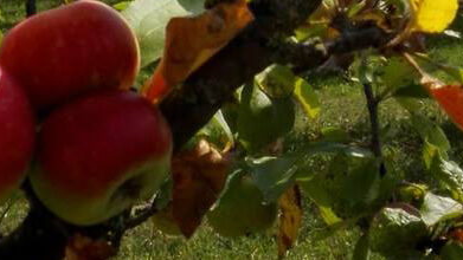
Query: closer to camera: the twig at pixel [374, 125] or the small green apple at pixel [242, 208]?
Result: small green apple
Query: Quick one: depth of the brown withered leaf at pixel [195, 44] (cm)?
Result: 56.0
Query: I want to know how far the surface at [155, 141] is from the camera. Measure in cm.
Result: 58.6
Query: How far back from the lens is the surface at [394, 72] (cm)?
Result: 90.8
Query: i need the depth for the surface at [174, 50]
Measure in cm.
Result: 56.5
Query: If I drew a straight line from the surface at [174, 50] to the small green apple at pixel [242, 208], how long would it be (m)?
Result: 0.321
